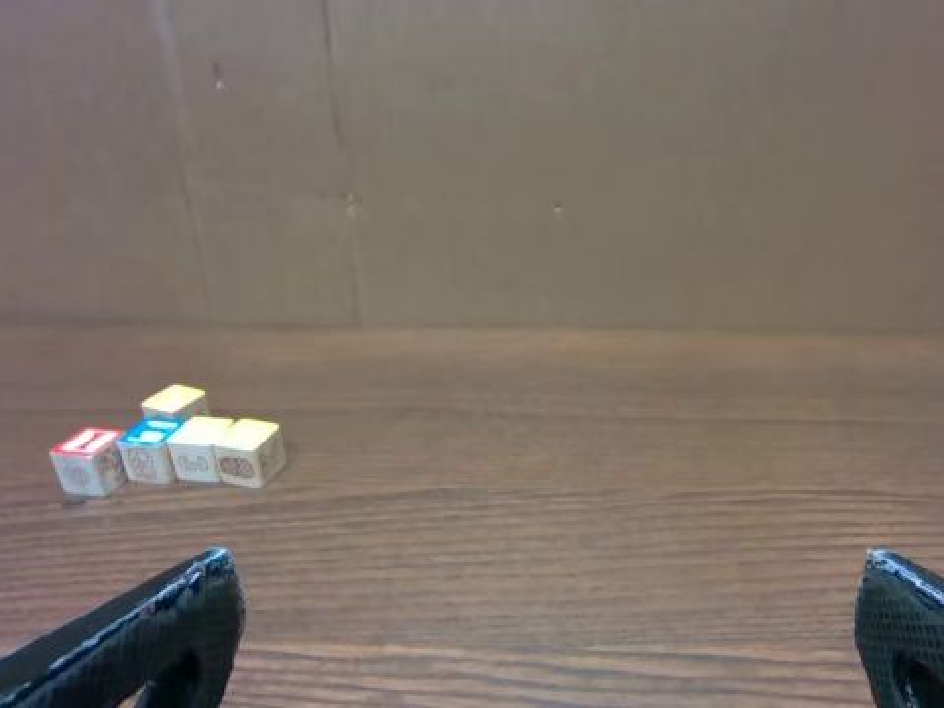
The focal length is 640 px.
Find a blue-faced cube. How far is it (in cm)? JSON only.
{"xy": [146, 451], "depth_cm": 39.7}
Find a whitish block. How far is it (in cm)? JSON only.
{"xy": [85, 461], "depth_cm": 38.5}
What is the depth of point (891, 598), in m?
0.09
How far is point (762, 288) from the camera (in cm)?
63.1
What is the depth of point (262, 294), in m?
0.63
